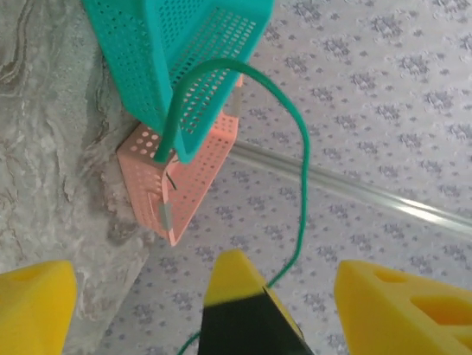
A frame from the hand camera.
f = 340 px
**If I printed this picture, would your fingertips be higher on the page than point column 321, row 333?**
Yes.

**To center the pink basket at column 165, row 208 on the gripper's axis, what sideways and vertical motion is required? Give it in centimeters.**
To line the gripper up with the pink basket at column 165, row 208 in its own frame, it should move 5.3 centimeters left and 20.7 centimeters down.

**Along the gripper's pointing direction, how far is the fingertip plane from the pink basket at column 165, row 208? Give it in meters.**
Around 0.330 meters to go.

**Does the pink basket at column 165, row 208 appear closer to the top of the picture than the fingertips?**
Yes.

